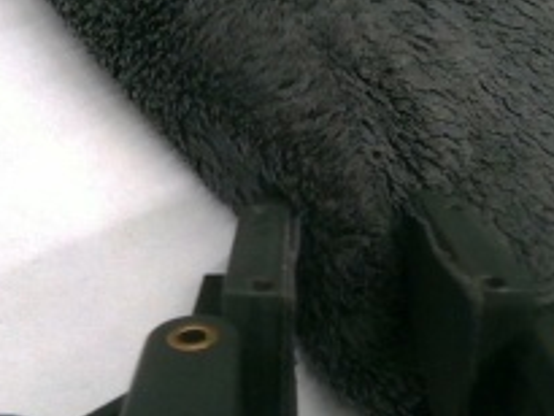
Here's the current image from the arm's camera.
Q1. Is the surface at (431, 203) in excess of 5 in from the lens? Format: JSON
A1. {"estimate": false}

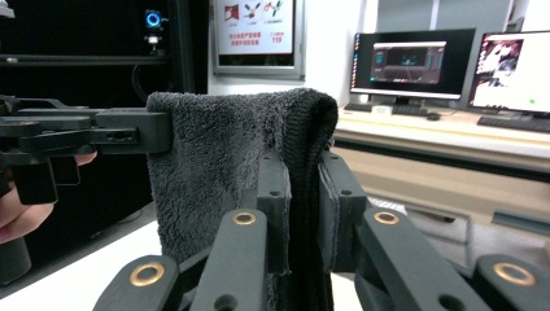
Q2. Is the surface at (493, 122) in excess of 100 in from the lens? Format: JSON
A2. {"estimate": false}

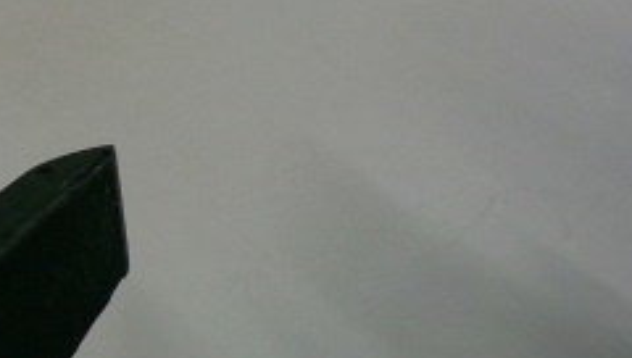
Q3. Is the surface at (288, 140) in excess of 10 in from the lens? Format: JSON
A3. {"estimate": false}

